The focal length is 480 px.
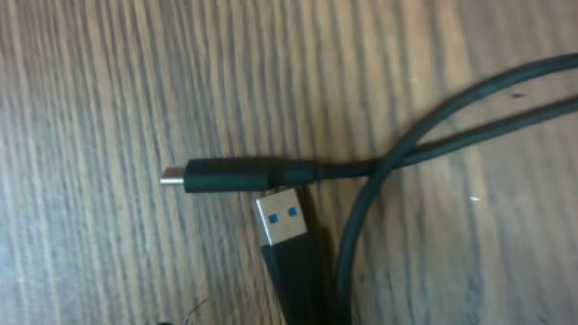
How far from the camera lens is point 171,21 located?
139mm

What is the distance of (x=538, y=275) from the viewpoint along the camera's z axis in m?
0.135

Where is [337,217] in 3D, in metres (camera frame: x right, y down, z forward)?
(0.014, 0.016, 0.136)

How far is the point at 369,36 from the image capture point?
0.139 m

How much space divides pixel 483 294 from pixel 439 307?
13mm

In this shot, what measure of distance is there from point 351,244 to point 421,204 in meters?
0.023

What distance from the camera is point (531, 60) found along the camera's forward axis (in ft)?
0.453

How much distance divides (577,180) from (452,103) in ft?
0.135

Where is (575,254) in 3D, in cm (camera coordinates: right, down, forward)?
(8.0, 2.6, 13.6)

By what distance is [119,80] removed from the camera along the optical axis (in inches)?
5.47

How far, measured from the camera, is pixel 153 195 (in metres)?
0.137

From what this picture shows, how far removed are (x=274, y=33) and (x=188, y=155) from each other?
0.043m

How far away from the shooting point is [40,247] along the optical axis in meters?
0.137

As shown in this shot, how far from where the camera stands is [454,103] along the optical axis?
137 mm

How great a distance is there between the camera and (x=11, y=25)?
0.140 m

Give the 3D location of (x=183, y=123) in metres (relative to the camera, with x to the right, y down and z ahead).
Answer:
(-0.031, -0.011, 0.138)

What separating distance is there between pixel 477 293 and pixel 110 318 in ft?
0.345

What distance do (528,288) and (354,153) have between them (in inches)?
2.43
